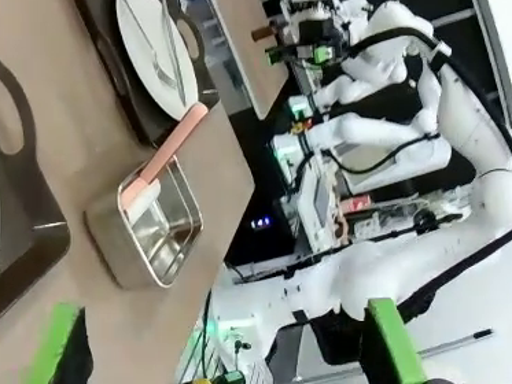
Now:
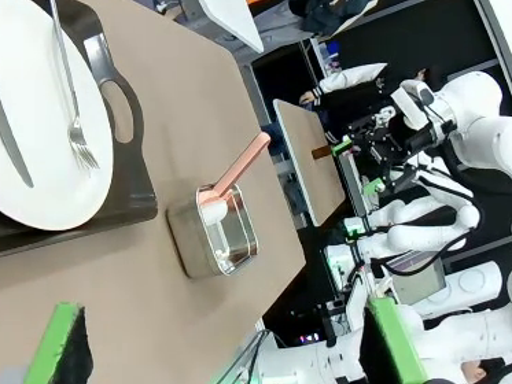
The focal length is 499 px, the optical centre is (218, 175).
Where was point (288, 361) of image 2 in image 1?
[245, 300]
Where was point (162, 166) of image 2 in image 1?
[72, 150]
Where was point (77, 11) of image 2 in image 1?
out of view
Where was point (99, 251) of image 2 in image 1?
[2, 320]
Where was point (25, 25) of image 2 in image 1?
out of view
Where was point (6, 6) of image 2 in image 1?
out of view
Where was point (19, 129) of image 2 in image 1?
out of view
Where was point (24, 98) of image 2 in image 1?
out of view
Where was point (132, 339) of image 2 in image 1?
out of view
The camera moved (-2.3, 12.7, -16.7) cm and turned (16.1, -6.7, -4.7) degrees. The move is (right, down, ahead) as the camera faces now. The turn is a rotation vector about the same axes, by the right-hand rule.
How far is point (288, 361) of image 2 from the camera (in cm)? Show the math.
Match in image 1: (245, 300)
Lens distortion: too large to triangulate
Estimated depth ≈ 108.9 cm
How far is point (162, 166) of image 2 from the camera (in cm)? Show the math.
Match in image 1: (72, 150)
Lens distortion: small
Without the rotation = (72, 150) rotated by (-16.1, 6.7, 4.7) degrees = (128, 281)
Parallax in y = 281 - 166 = 115 px
Pixels from centre = 281 - 175 = 106 px
Depth = (focal length · move down - pixels from centre · move ahead) / parallax = (499 · 12.7 - 106 · (-16.7)) / 115 = (6337.3 - (-1770.2)) / 115 = 8107.5 / 115 = 70.5 cm
